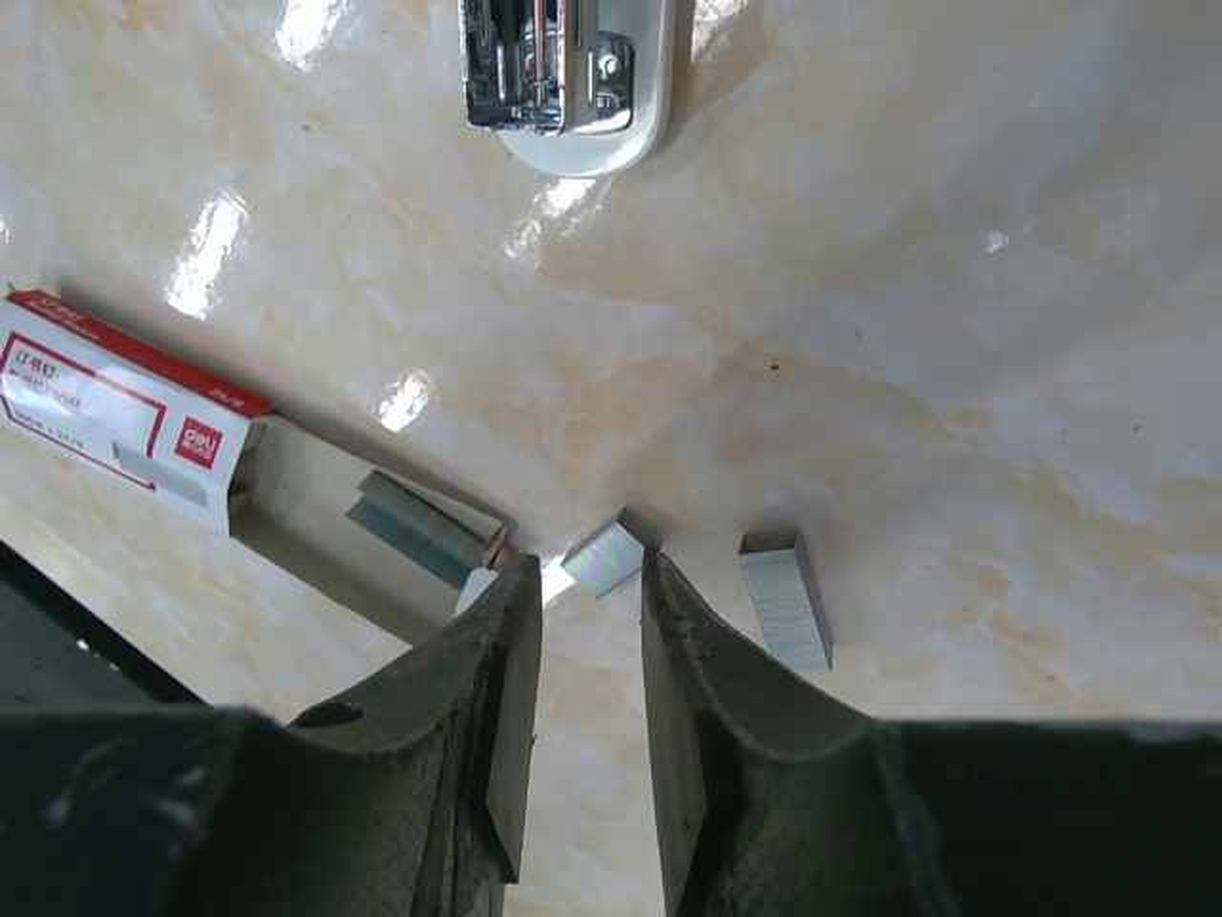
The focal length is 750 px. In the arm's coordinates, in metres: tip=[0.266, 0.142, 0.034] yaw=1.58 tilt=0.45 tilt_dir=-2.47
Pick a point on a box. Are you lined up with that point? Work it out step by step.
Box: at (172, 430)
Where the gripper would land: (623, 505)
Offset right in the image: about -0.109 m
Offset up in the image: about 0.009 m
Image right, in the arm's axes = (cos(yaw), sin(yaw)) = (cos(1.58), sin(1.58)) = (-0.009, 1.000)
Image up, in the arm's axes = (-sin(yaw), cos(yaw)) = (-1.000, -0.009)
Move = offset right * image right + offset up * image up = -0.109 * (-0.009, 1.000) + 0.009 * (-1.000, -0.009) = (-0.008, -0.109) m
New position = tip + move = (0.266, 0.142) + (-0.008, -0.109) = (0.258, 0.033) m
Distance to move = sqrt((-0.008)^2 + (-0.109)^2) = 0.109 m
Lined up (within 0.02 m)? 0.109 >= 0.02, so no
